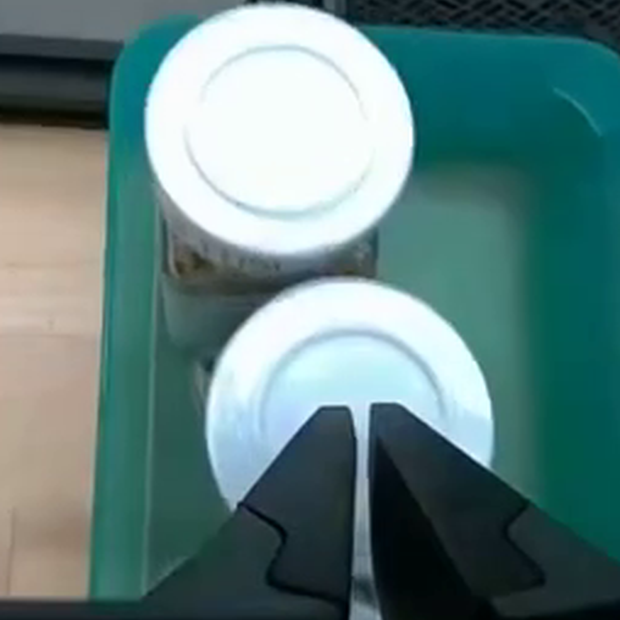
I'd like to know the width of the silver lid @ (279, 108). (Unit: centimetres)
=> Maybe 4.3 centimetres.
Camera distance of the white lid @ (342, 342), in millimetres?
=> Roughly 122 millimetres.
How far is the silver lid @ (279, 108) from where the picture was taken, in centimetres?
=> Maybe 13.1 centimetres.
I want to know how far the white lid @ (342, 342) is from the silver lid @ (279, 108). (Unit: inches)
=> About 1.6 inches.
